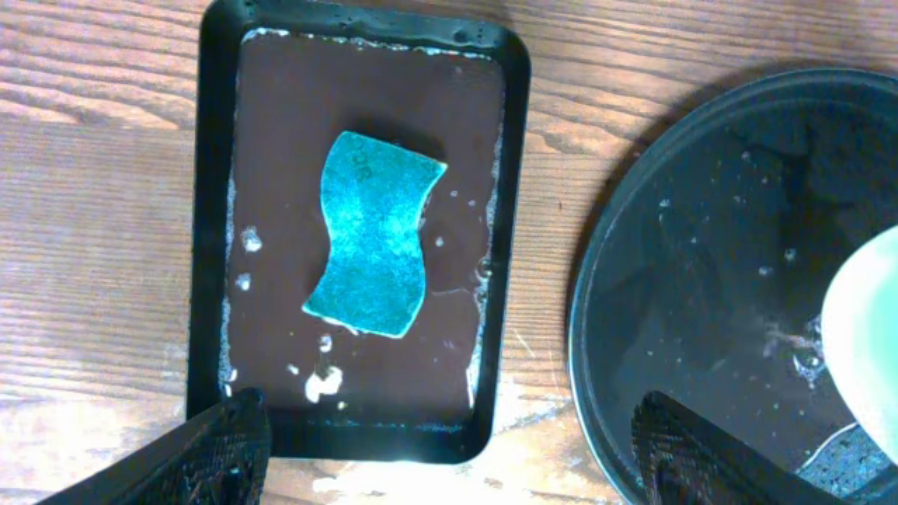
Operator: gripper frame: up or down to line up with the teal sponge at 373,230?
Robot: down
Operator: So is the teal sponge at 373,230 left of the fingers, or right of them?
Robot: left
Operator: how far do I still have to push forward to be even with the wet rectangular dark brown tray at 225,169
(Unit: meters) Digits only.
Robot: 0.209
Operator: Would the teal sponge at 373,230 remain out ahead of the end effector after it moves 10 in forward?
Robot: No
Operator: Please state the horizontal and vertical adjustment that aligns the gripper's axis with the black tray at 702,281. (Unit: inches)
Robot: right 7.1, down 3.6
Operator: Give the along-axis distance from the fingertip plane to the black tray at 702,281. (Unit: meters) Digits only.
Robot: 0.215
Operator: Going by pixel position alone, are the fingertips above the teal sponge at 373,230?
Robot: No
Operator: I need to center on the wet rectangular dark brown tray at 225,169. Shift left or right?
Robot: left
